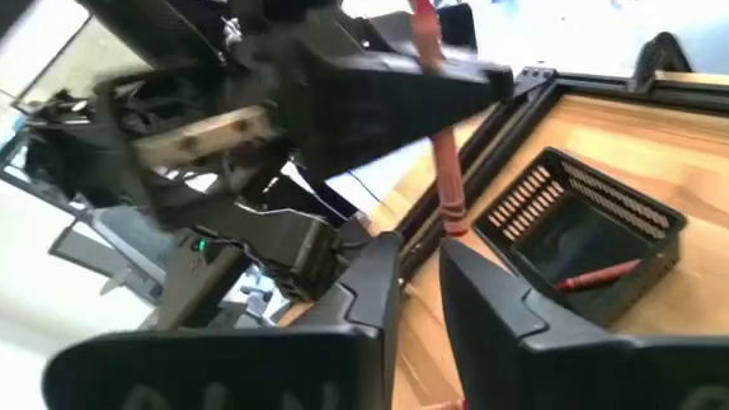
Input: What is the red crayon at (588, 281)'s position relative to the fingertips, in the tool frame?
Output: The move is 15.6 centimetres right, 14.2 centimetres down and 19.6 centimetres forward.
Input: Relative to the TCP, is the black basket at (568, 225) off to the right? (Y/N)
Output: Y
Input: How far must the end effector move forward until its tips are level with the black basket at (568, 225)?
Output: 26.0 centimetres ahead.
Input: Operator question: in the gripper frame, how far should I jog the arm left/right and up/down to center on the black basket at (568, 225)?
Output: To line the gripper up with the black basket at (568, 225) in its own frame, it should move 16.2 centimetres right and 12.2 centimetres down.
